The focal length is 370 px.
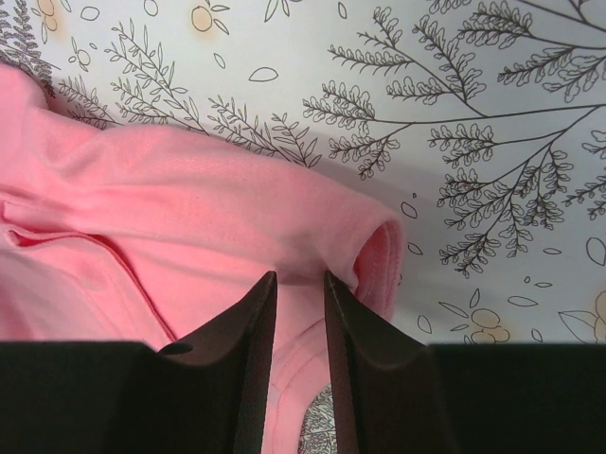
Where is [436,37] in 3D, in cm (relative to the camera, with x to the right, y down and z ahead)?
(3.7, -5.5, 10.4)

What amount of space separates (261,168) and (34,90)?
124 mm

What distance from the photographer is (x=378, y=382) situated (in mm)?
46

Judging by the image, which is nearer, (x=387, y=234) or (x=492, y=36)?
(x=492, y=36)

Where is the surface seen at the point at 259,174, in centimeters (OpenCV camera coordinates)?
(-1.6, -2.1, 13.5)

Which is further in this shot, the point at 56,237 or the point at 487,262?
the point at 56,237

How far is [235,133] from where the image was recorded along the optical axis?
144 millimetres

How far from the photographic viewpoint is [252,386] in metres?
0.084

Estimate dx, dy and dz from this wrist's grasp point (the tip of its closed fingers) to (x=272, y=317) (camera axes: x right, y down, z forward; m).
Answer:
(-0.009, 0.010, -0.023)

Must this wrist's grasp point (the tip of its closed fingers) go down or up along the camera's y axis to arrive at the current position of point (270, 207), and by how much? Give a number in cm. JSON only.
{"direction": "up", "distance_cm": 2.8}

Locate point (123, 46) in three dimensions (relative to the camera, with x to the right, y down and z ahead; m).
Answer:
(-0.072, -0.074, 0.147)

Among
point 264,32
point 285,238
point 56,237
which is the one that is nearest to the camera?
point 264,32

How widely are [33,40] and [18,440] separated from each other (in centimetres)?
19.6

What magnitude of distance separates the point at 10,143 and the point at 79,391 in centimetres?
21.7

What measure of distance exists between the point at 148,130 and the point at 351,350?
12.3 centimetres

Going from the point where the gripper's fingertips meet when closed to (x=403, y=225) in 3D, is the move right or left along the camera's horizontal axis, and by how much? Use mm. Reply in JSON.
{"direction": "right", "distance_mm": 36}

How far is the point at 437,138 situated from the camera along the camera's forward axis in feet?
0.378

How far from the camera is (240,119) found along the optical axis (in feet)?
0.460

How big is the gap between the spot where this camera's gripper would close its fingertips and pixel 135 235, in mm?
86

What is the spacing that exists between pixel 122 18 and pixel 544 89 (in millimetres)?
148

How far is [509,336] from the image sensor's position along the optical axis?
0.135 metres

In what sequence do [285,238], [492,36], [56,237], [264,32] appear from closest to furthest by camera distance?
[492,36]
[264,32]
[285,238]
[56,237]

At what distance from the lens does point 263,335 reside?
0.336ft

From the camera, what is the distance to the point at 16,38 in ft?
0.552

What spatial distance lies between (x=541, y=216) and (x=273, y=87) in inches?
3.80

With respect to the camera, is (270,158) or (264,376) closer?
(264,376)

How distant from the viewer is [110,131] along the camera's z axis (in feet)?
0.502
